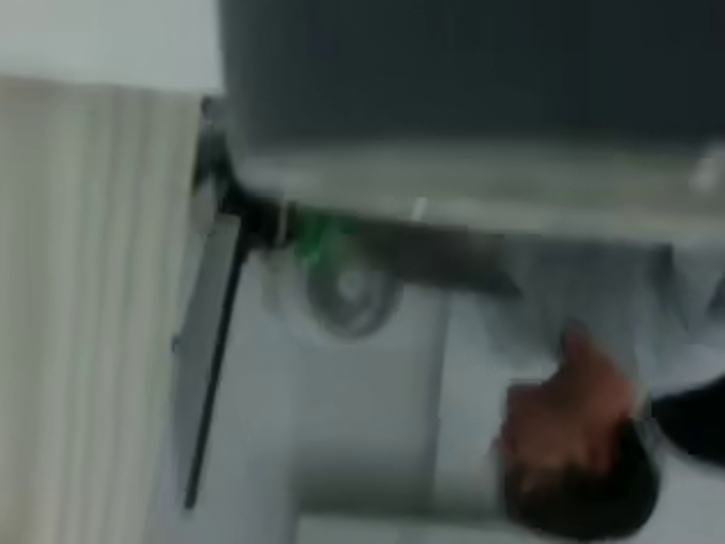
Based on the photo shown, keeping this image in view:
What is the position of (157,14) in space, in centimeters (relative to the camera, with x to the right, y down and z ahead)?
(-7.8, -9.8, 53.1)

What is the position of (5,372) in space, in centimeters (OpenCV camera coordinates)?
(-19.6, 5.5, 75.3)

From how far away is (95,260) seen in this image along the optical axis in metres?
0.76

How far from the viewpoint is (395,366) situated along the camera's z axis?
9.226 ft

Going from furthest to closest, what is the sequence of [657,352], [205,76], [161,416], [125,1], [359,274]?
[359,274]
[657,352]
[161,416]
[205,76]
[125,1]

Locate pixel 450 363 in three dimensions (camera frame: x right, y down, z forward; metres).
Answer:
(0.176, 0.184, 2.813)

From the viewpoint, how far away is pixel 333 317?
265.1 centimetres

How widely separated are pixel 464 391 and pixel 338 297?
14.16 inches

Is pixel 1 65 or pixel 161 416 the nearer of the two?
pixel 1 65

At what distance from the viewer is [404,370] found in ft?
9.23

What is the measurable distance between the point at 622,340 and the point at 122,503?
1090 millimetres

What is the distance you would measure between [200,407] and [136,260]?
3.372 feet

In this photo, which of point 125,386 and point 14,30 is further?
point 125,386

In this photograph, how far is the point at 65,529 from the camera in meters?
0.79

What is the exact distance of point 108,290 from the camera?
0.77 meters

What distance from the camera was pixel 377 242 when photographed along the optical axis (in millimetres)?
1781

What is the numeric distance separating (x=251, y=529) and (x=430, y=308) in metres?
0.58

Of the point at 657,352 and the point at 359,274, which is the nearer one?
the point at 657,352

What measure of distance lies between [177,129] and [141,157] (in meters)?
0.03

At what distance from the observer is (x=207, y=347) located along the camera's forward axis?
178.4cm

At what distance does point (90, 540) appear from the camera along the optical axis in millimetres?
806

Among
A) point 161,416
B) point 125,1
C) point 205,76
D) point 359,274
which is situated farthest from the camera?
point 359,274

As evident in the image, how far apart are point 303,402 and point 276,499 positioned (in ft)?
0.68
